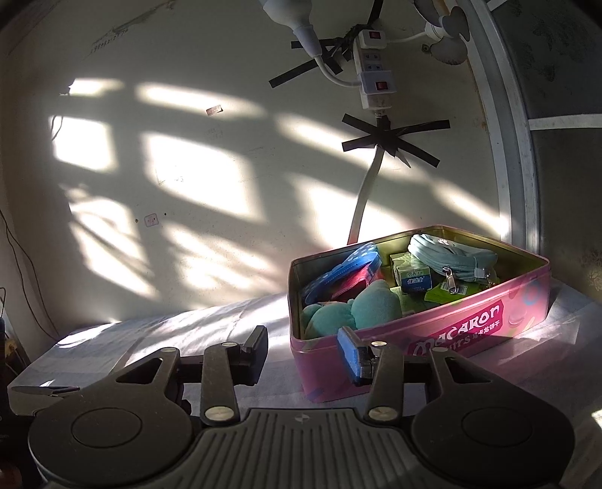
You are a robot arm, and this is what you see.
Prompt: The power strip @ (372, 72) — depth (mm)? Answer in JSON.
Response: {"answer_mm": 376}

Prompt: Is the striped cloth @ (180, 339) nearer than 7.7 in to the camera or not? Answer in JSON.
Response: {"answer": false}

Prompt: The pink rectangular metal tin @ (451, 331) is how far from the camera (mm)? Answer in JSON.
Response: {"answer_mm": 222}

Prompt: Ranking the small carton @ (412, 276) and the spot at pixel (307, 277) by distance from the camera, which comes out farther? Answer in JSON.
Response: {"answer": "spot at pixel (307, 277)"}

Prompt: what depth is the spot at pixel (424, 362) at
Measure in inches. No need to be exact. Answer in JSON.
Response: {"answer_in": 3}

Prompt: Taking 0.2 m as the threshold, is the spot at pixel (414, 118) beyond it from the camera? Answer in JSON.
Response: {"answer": true}

